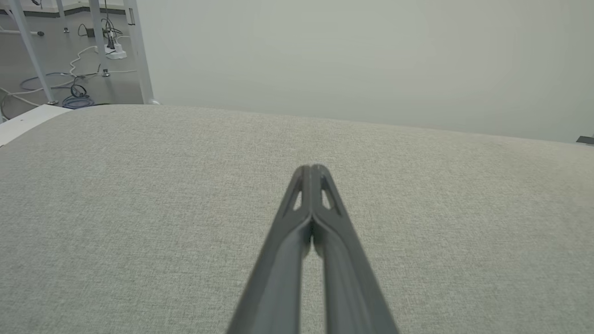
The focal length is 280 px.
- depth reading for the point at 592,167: 42.1 centimeters.
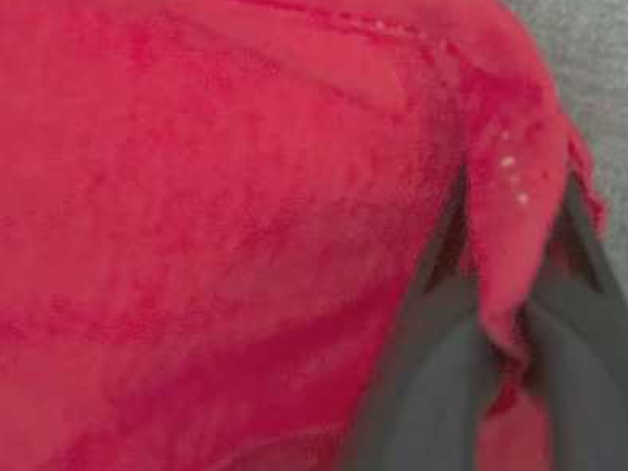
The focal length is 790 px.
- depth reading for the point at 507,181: 8.2 centimeters.
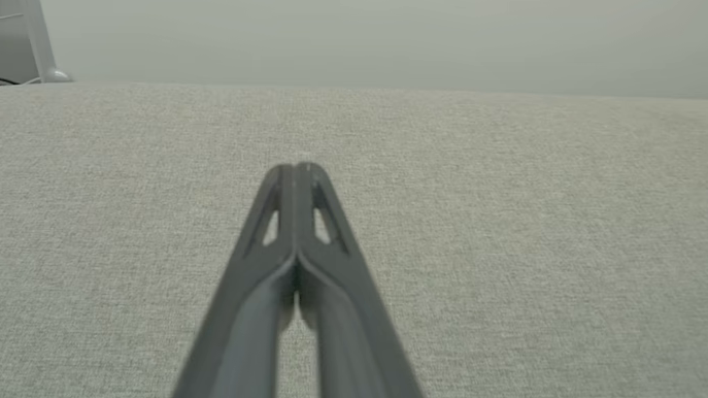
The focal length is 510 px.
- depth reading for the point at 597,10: 66.6 centimeters.
